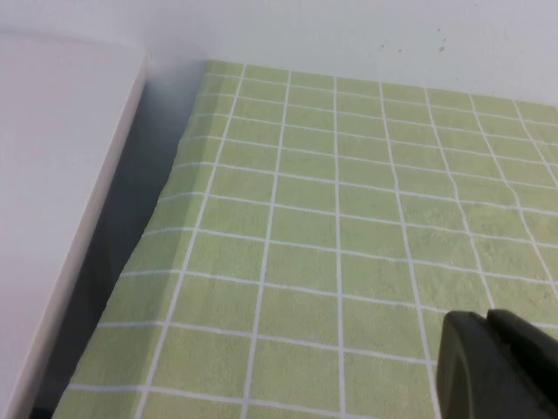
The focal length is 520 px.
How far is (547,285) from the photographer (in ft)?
1.167

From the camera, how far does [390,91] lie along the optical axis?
21.72 inches

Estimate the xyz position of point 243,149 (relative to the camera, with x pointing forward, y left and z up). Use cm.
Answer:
(43.3, 2.6, 5.6)

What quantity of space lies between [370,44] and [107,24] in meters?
0.267

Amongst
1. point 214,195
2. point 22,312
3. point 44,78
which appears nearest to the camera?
point 22,312

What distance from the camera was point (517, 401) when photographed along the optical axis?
6.3cm

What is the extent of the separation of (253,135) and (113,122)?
121 mm

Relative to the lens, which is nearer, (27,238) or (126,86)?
(27,238)

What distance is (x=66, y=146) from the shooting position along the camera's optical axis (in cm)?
42.3

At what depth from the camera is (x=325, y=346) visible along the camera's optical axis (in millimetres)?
294

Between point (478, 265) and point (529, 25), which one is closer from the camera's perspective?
point (478, 265)

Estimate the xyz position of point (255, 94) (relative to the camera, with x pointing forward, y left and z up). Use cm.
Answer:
(50.9, 1.9, 11.8)

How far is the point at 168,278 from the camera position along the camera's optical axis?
0.317 meters

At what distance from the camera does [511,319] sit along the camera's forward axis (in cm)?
10.2

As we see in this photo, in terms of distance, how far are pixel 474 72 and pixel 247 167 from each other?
0.969 feet

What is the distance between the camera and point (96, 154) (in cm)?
42.1

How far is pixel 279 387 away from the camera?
0.271 m

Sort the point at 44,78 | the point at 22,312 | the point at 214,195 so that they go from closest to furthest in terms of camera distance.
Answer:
the point at 22,312 < the point at 214,195 < the point at 44,78

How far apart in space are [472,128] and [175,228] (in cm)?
31.7

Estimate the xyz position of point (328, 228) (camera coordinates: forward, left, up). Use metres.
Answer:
(0.371, -0.037, -0.008)

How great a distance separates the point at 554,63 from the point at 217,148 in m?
0.372

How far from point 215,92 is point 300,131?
0.319ft

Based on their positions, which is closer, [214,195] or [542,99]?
[214,195]
